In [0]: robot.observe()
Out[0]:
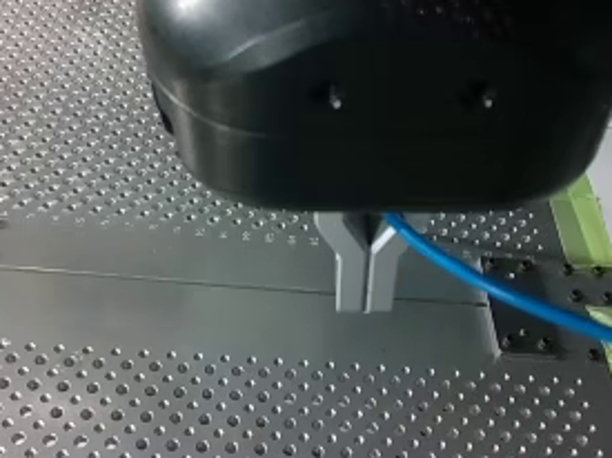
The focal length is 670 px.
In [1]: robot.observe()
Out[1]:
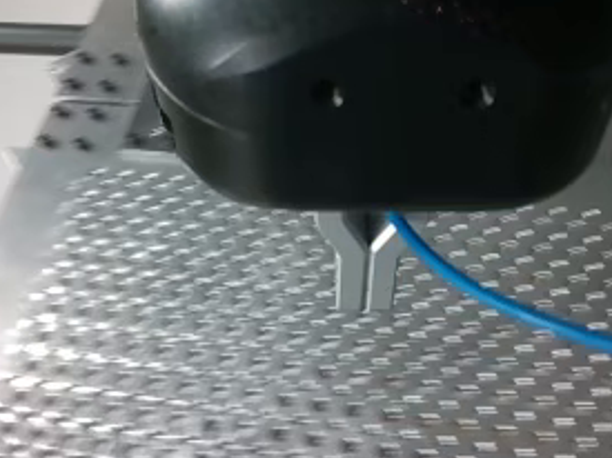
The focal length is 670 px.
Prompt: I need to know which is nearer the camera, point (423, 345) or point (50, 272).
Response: Point (423, 345) is nearer.

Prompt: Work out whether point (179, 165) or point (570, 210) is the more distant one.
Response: Point (179, 165) lies farther out.

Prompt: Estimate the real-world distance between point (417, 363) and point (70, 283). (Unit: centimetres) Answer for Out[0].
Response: Estimated: 28.0 cm.

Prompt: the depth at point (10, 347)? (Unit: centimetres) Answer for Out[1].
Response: It's 42.7 cm away.

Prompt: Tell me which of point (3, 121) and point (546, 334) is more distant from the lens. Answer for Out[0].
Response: point (3, 121)

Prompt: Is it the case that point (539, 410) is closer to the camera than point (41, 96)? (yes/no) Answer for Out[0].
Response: yes

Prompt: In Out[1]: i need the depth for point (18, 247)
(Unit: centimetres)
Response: Roughly 47.1 cm from the viewpoint.

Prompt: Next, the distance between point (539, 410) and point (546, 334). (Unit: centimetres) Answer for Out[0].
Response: About 7.1 cm.

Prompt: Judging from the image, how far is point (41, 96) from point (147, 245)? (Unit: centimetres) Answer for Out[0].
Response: Close to 21.9 cm.

